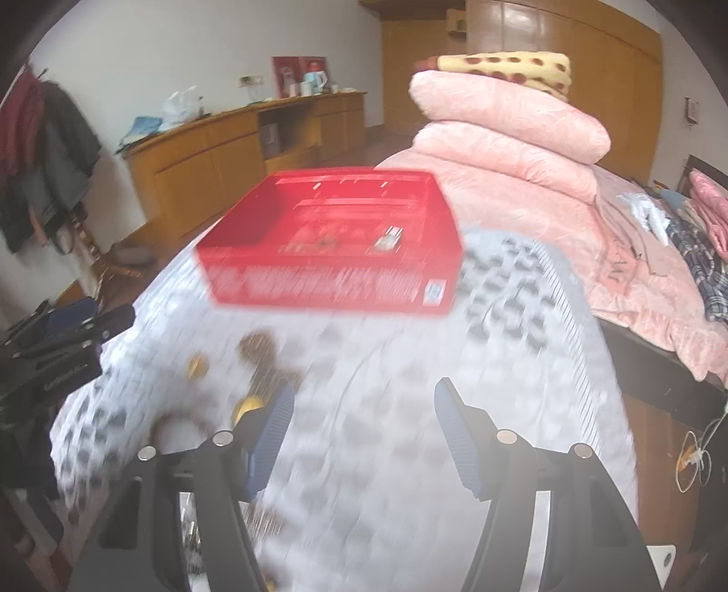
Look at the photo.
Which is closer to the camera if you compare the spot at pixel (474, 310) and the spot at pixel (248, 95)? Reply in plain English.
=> Should be the spot at pixel (474, 310).
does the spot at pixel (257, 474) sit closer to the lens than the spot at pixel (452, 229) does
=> yes
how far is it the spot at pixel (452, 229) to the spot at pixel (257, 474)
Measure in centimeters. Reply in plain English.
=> That's roughly 24.6 cm.
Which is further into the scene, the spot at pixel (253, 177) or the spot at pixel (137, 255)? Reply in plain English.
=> Probably the spot at pixel (253, 177).
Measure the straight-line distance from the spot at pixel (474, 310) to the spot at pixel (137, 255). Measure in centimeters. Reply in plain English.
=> Around 168.6 cm.
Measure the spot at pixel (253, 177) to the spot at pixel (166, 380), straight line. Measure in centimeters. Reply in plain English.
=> The distance is about 175.8 cm.
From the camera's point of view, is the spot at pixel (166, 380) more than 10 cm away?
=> yes
